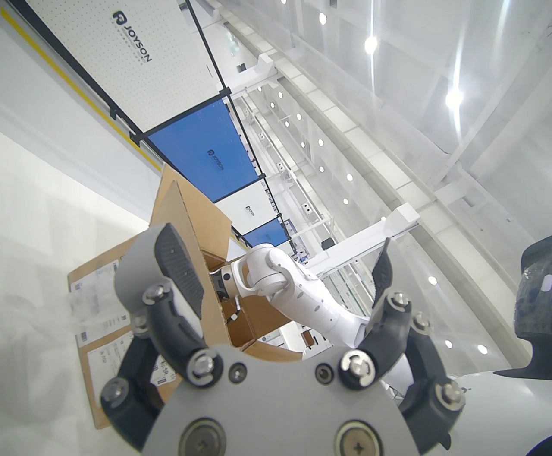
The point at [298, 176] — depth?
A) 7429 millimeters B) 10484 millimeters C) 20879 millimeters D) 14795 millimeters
B
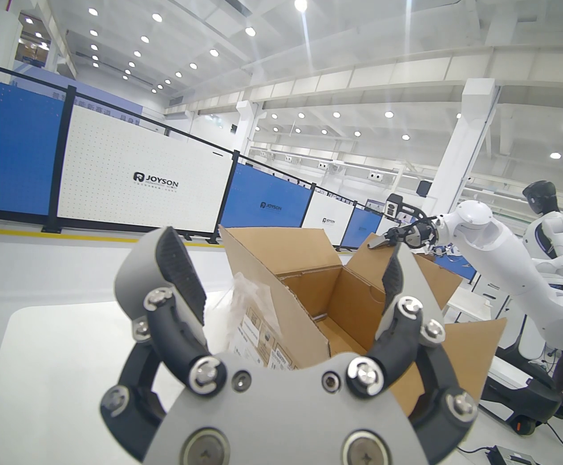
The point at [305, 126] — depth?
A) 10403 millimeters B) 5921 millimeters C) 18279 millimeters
A
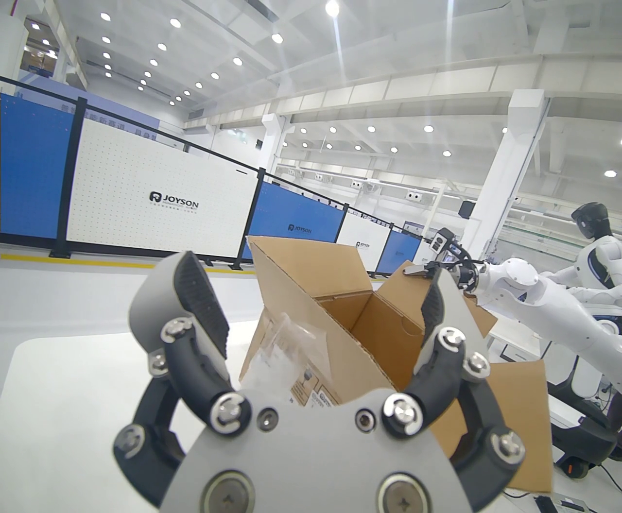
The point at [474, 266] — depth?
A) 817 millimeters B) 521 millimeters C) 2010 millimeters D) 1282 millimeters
B
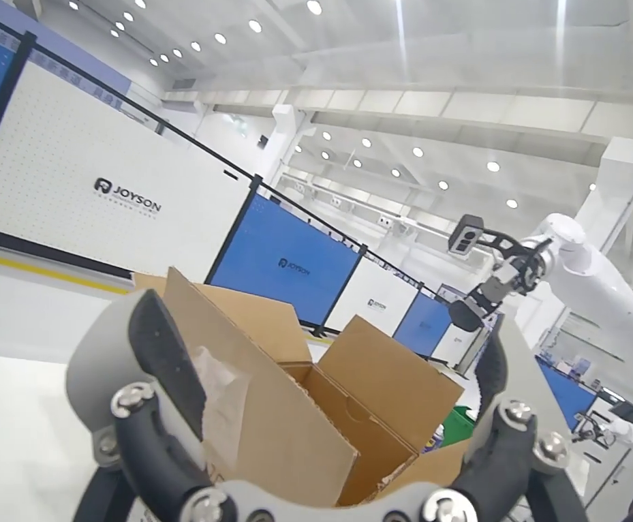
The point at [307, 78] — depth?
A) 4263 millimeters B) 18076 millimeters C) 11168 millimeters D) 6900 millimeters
C
